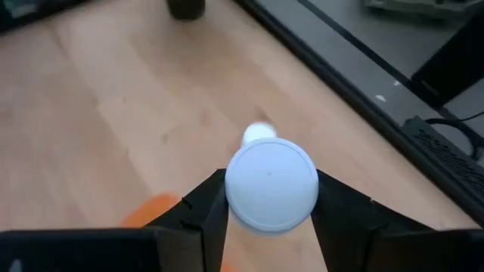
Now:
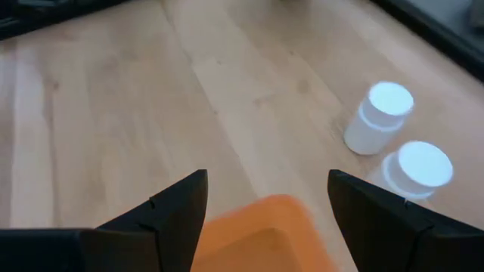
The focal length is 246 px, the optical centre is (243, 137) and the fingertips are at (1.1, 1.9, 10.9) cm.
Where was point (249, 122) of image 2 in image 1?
[158, 156]
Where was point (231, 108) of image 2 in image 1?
[141, 144]
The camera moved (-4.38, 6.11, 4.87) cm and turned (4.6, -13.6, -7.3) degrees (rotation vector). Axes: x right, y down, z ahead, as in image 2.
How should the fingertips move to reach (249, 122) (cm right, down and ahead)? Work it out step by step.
Match in image 1: (158, 156)
Lens distortion: small
Corrected for the turn = (158, 156) rotated by (-4.6, 13.6, 7.3) degrees = (216, 168)
Parallax in y = 168 - 122 = 46 px
Pixels from centre = 168 - 137 = 31 px
Depth = (focal length · move down - pixels from centre · move ahead) / parallax = (246 · 6.11 - 31 · 4.87) / 46 = (1503.06 - 150.97) / 46 = 1352.09 / 46 = 29.4 cm
Right of the camera = (x - centre x) · depth / focal length = (249 - 243) · 29.4 / 246 = 0.7 cm
Down from the camera = (y - centre y) · depth / focal length = (122 - 137) · 29.4 / 246 = -1.8 cm
From the fingertips = (right, down, depth) - fingertips = (0.7, -1.8, 29.4) - (1.1, 1.9, 10.9) = (-0.4, -3.7, 18.5) cm
Would closing now pinch that exact spot? no
